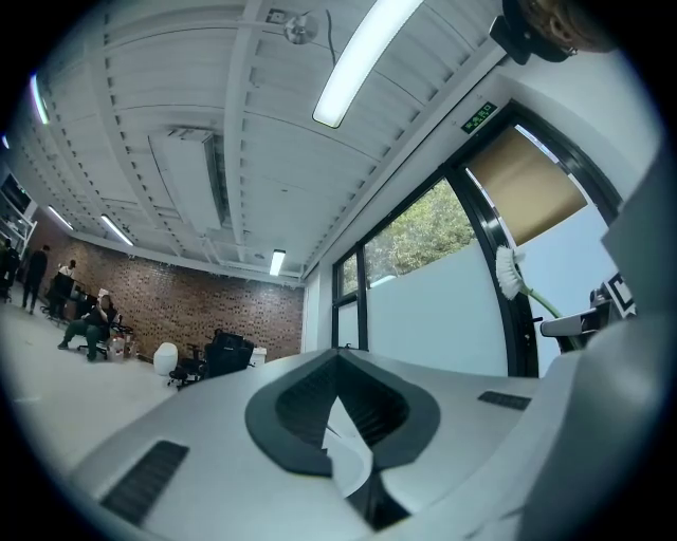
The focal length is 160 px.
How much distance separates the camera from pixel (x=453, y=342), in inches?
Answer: Around 46.0 inches
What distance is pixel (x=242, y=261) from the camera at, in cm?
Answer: Around 406.5 centimeters
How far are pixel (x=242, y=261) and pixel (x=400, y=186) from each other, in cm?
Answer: Around 420.6 centimeters
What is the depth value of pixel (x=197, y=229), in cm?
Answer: Around 235.3 centimeters
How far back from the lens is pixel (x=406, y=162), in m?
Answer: Around 1.619 meters
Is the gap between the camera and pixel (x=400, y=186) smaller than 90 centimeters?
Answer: No
